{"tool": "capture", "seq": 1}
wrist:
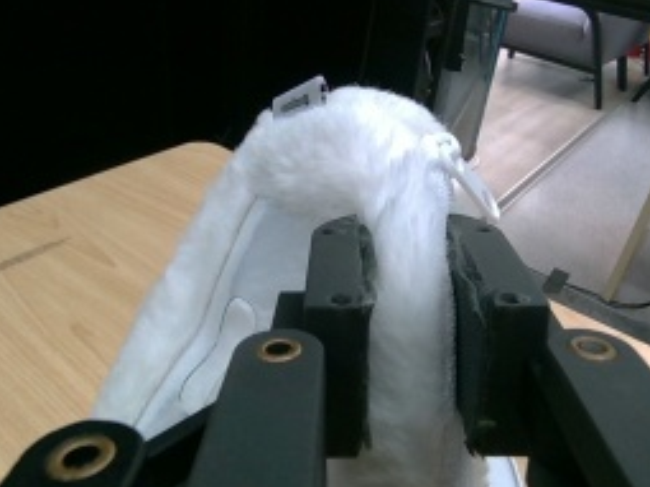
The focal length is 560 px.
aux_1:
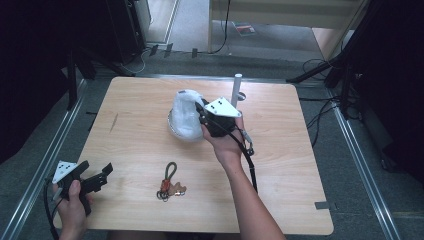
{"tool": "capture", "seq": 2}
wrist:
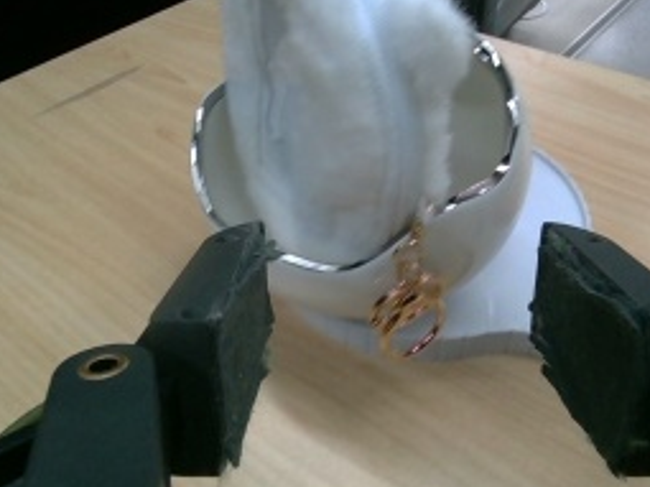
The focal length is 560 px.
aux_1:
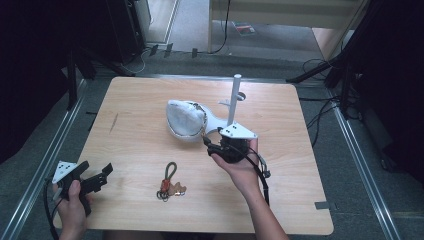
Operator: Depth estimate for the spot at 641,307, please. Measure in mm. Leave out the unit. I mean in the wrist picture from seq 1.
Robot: 1409
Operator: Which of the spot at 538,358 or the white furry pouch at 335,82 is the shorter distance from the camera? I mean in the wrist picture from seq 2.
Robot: white furry pouch at 335,82
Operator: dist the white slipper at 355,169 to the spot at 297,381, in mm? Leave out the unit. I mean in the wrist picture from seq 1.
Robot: 65
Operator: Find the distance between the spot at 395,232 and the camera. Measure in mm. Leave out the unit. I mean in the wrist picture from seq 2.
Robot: 174
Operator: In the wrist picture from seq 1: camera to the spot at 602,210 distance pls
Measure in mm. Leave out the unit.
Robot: 1907
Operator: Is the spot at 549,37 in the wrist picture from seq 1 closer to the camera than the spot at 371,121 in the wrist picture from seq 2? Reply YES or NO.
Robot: NO
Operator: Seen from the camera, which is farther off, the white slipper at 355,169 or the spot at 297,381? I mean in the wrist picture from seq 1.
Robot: white slipper at 355,169
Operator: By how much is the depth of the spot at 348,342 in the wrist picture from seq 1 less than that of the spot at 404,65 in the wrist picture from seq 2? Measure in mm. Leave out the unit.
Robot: 62
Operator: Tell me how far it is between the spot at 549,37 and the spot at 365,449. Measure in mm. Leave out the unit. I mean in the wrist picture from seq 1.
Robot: 2955
